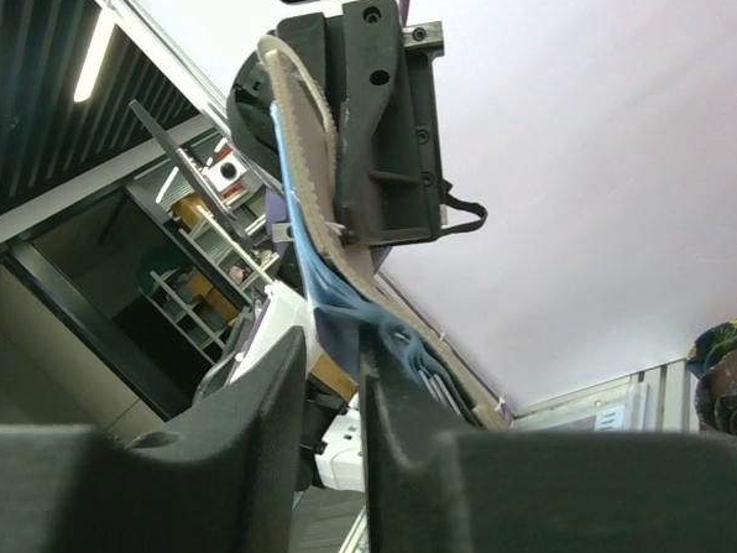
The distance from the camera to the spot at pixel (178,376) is 173 in.
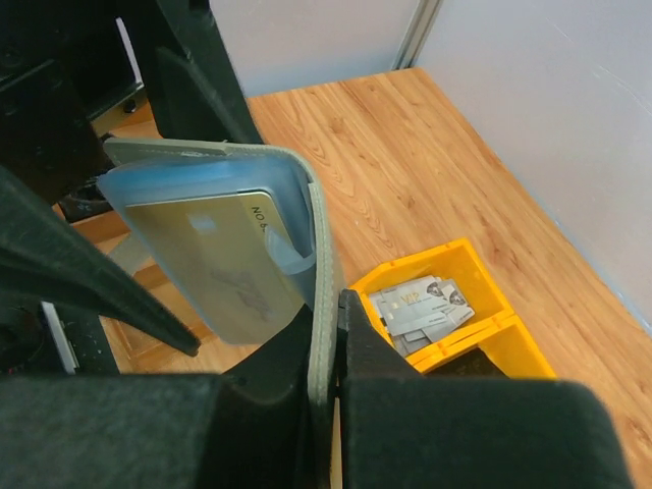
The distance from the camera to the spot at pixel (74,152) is 6 in.
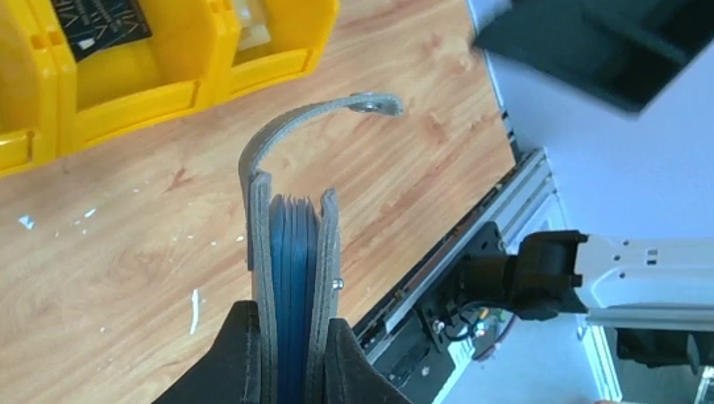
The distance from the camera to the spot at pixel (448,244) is 27 in.
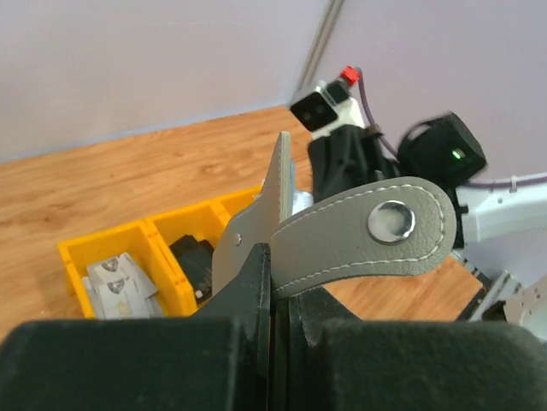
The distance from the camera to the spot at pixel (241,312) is 3 in.
